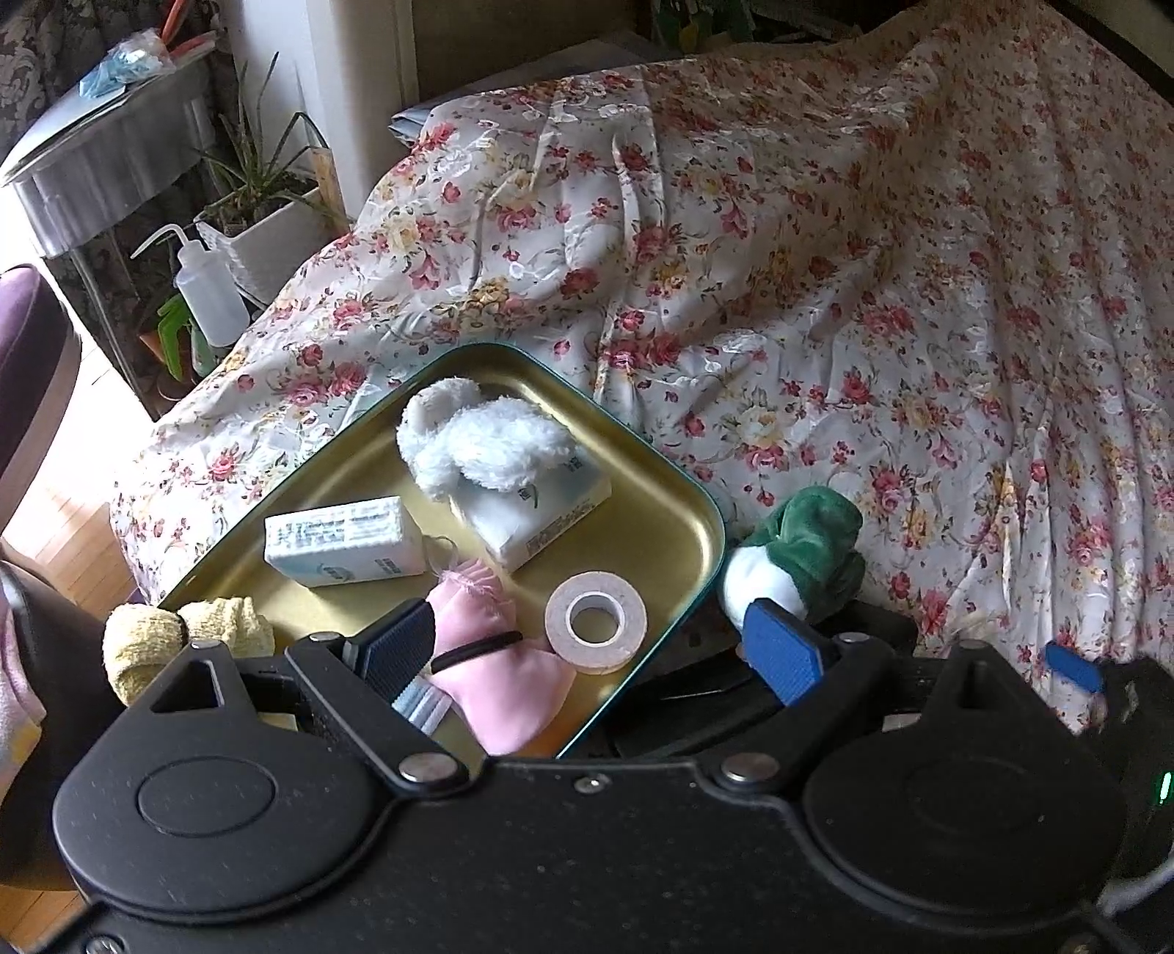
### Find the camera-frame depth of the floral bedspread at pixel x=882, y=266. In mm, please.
395mm

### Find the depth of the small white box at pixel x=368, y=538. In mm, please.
234mm

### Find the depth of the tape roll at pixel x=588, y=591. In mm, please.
253mm

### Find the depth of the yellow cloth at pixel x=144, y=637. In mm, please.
177mm

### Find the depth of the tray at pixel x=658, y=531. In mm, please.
292mm

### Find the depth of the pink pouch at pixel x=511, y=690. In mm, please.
219mm

